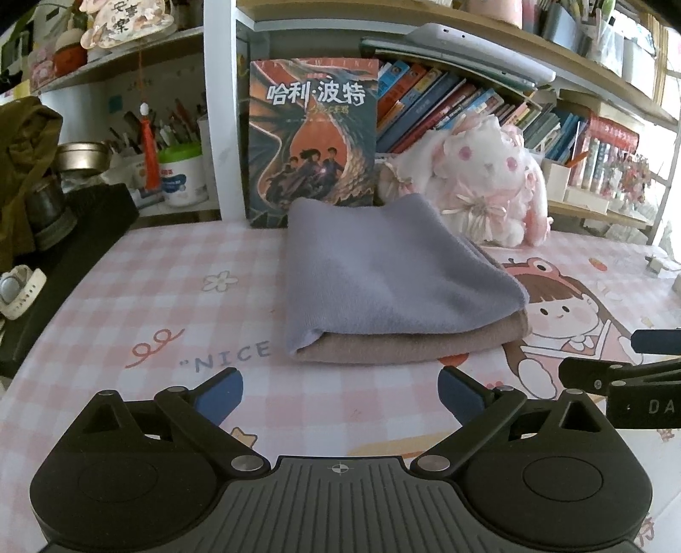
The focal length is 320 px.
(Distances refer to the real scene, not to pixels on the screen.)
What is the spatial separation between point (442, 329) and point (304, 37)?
62.2 cm

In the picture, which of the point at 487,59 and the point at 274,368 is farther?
the point at 487,59

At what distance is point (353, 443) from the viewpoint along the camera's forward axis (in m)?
0.185

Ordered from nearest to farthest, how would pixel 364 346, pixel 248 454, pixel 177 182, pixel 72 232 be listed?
1. pixel 248 454
2. pixel 364 346
3. pixel 72 232
4. pixel 177 182

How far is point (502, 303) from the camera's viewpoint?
21.5cm

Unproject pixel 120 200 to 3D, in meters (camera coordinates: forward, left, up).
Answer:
(0.411, 0.359, 0.151)

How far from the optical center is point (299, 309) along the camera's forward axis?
0.719ft

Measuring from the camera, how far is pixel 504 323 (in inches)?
9.26

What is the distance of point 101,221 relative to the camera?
14.34 inches

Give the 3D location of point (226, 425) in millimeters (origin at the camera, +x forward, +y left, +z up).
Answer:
(189, 76, -88)

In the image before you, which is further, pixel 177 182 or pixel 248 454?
pixel 177 182

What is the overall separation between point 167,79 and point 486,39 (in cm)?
63.5

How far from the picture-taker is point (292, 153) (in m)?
0.370

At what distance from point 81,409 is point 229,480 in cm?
22.7

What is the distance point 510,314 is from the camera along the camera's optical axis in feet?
0.763

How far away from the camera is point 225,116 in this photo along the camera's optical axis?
1.146ft

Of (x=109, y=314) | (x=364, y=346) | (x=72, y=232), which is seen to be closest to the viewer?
(x=364, y=346)

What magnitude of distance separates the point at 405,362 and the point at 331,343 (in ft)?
0.209

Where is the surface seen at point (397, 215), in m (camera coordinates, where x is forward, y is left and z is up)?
(0.339, -0.062, 0.086)

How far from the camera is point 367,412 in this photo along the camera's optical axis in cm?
20.4

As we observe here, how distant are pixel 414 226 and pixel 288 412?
21.1 cm

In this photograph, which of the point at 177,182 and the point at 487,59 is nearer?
the point at 487,59

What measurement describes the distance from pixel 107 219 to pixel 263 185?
0.254 meters
